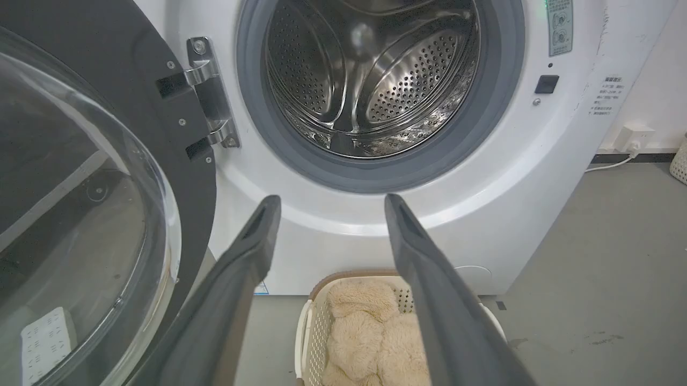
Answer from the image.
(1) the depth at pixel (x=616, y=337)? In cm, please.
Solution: 50.3 cm
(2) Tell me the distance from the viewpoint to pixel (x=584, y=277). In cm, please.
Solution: 61.8 cm
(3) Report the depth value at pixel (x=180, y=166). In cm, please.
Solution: 28.9 cm
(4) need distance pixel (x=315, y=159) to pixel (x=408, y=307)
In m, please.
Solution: 0.364 m
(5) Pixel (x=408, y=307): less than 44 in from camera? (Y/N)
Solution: Y
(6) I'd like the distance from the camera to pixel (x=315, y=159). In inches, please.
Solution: 16.5 in
